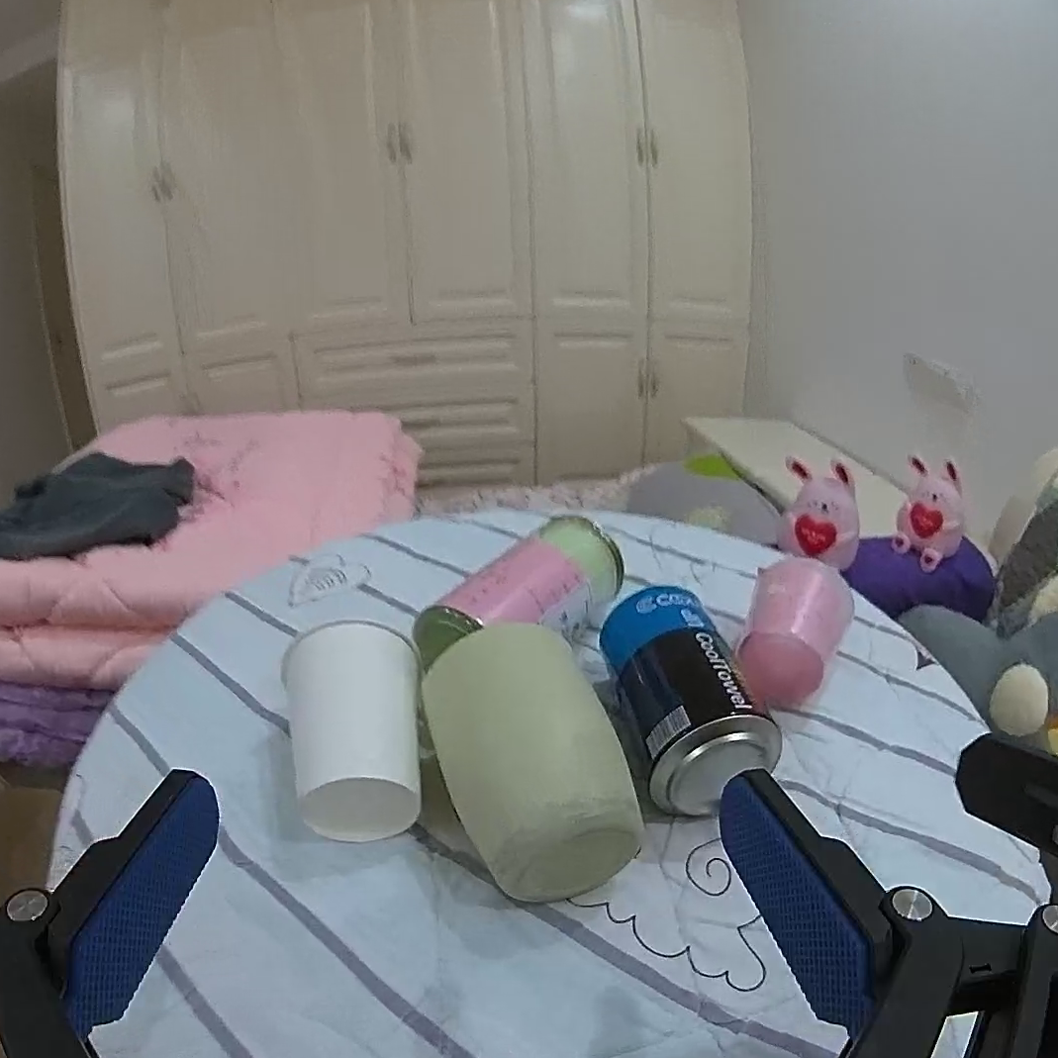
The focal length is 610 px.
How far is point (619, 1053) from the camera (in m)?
0.17
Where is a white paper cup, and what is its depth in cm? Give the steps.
Pixel: (348, 678)
Opposite edges: (349, 621), (352, 840)
Apparent span = √((352 - 349)² + (840 - 621)²) = 219 px
Physical span ≈ 10.2 cm
Depth = focal length · physical span / apparent span = 610 · 10.2 / 219 = 28.4 cm
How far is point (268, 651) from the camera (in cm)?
38.6
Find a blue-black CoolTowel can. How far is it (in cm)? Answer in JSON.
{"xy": [689, 709], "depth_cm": 24.4}
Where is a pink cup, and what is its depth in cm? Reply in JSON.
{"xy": [800, 620], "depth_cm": 30.2}
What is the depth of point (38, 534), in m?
0.87
